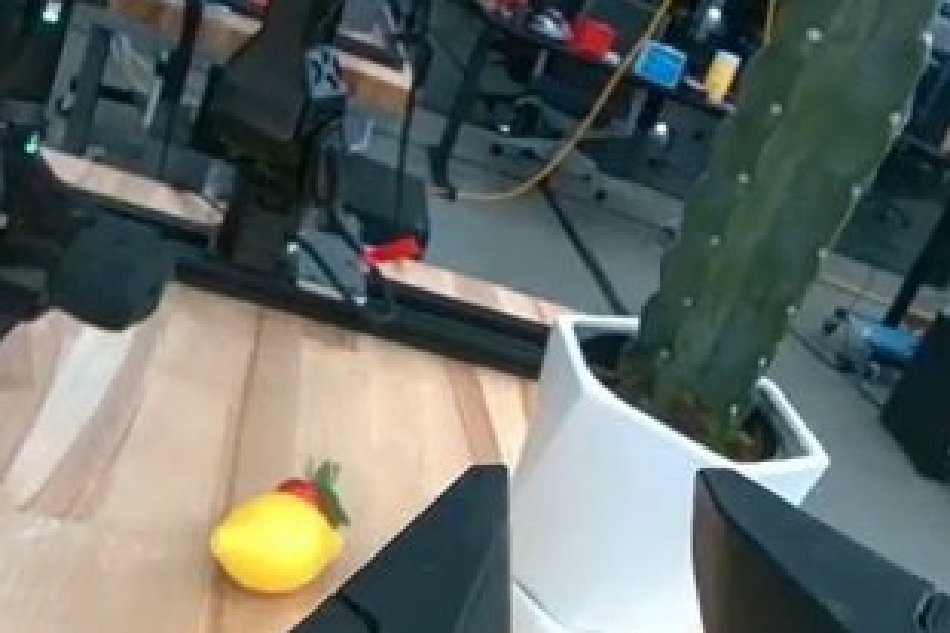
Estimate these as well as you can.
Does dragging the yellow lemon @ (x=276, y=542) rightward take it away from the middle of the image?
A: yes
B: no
B
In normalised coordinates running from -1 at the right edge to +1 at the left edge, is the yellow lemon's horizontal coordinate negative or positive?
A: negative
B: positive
B
